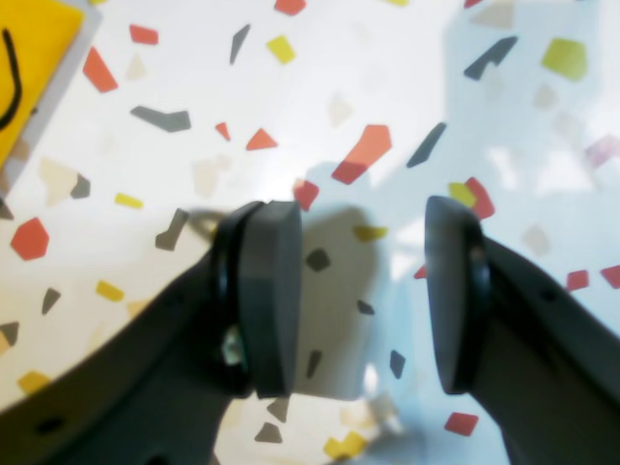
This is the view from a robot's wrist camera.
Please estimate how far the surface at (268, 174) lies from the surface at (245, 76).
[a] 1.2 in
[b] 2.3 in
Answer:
a
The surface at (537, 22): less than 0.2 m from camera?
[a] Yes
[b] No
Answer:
a
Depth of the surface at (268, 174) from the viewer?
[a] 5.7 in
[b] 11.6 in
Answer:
a
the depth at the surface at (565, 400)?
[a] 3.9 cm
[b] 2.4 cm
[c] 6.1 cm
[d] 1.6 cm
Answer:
c
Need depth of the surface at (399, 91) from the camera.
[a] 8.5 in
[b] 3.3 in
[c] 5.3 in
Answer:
c
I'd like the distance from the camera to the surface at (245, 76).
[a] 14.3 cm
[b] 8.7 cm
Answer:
a
